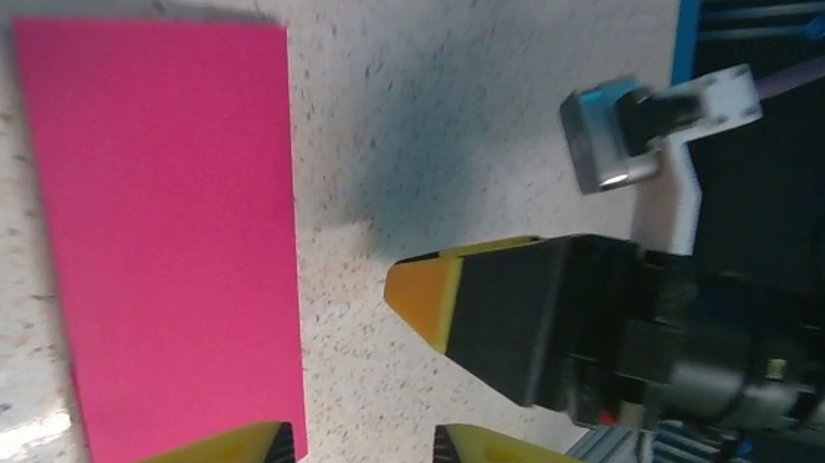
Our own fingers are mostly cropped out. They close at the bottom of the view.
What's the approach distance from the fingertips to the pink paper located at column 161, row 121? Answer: 0.119 meters
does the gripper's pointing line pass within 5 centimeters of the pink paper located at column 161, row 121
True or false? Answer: false
